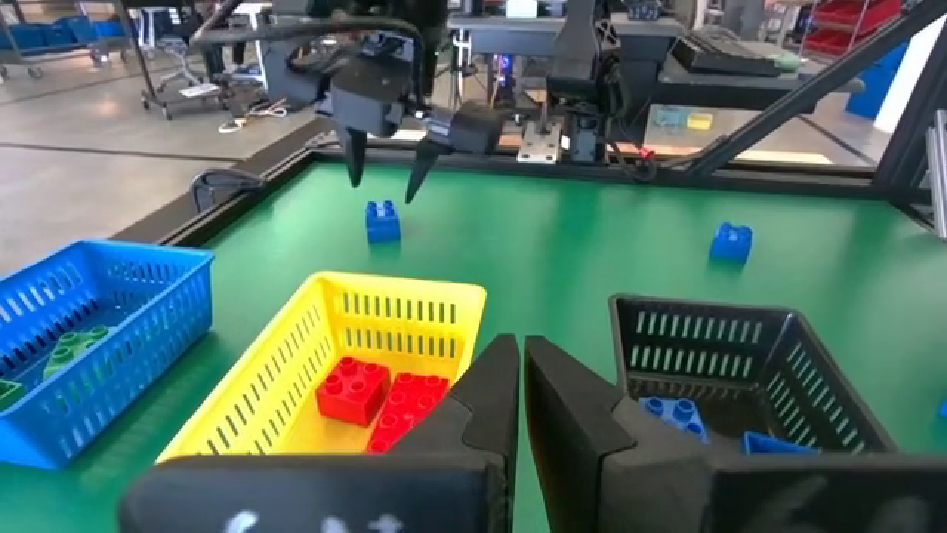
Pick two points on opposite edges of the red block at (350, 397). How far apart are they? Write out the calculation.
True size ≈ 3.6 cm
Edge pixels: (344, 421), (360, 361)
Size in the image = √((360 − 344)² + (421 − 361)²) = 62 px
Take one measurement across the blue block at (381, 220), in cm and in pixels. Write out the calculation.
True size ≈ 3.8 cm
Edge pixels: (380, 205), (384, 242)
Size in the image = √((384 − 380)² + (242 − 205)²) = 37 px
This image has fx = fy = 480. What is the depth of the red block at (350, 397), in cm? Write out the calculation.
Distance = focal length × true size / size in the image = 480 × 3.6 / 62 = 27.9 cm
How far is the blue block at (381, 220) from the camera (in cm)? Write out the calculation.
Distance = focal length × true size / size in the image = 480 × 3.8 / 37 = 49.3 cm
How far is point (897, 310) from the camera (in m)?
0.384
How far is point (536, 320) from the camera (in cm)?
36.7
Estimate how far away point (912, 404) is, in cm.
29.9
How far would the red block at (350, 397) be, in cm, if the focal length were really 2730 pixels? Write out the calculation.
Distance = focal length × true size / size in the image = 2730 × 3.6 / 62 = 158.5 cm
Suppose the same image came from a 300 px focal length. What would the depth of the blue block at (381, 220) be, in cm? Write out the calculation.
Distance = focal length × true size / size in the image = 300 × 3.8 / 37 = 30.8 cm
